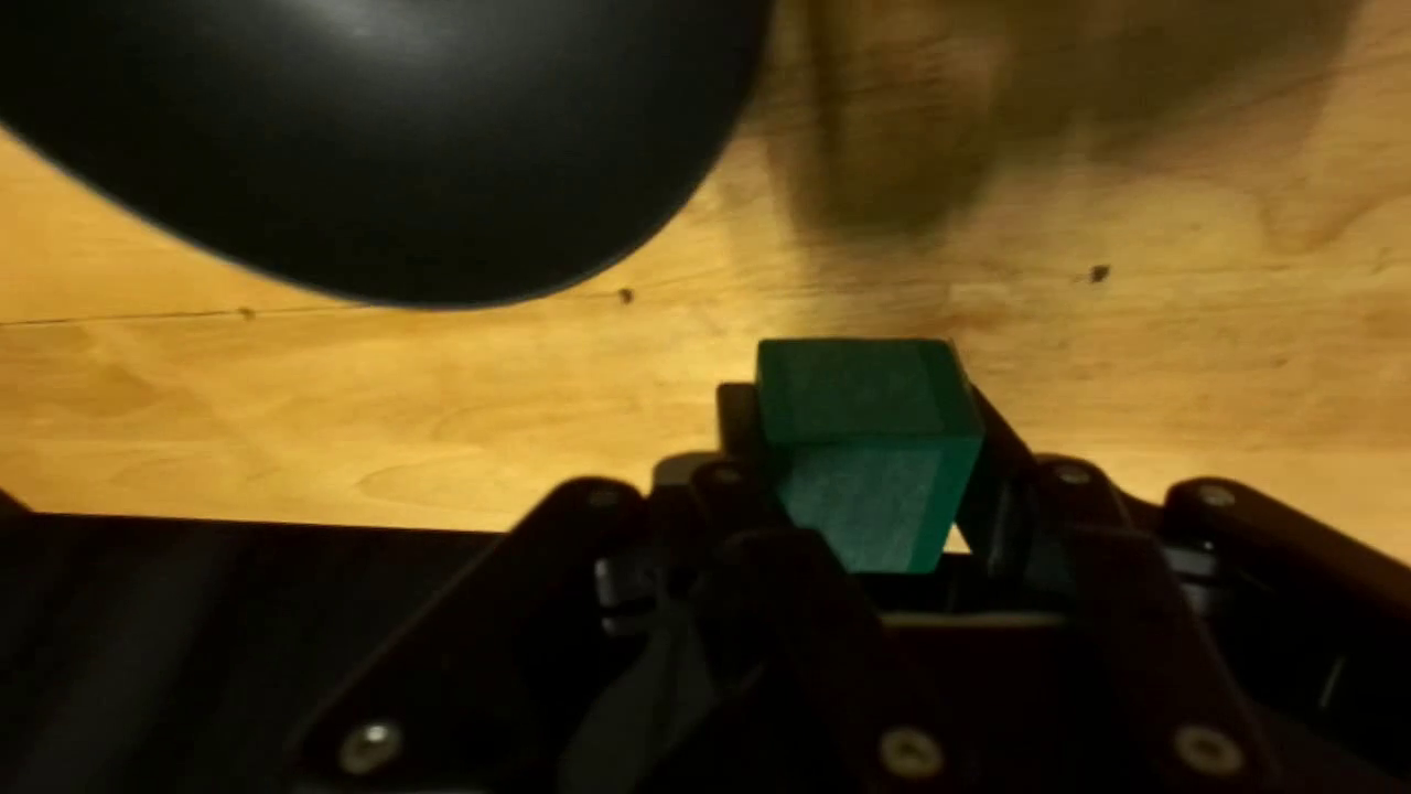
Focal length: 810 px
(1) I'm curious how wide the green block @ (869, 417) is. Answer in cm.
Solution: roughly 3.6 cm
